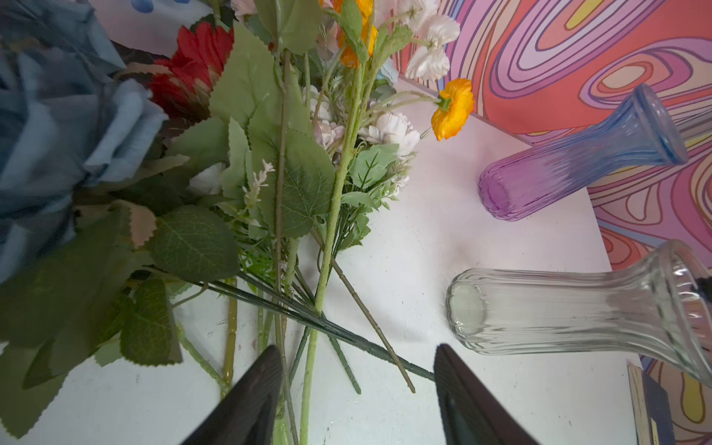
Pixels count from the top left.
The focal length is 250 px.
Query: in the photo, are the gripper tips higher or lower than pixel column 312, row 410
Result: Higher
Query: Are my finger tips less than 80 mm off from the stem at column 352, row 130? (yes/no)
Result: No
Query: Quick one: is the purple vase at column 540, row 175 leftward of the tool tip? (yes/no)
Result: No
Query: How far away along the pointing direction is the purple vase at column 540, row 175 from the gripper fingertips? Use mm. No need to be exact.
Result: Approx. 296 mm
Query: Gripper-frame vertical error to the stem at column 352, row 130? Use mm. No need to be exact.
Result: 55 mm up
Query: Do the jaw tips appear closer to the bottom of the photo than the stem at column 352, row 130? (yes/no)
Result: Yes
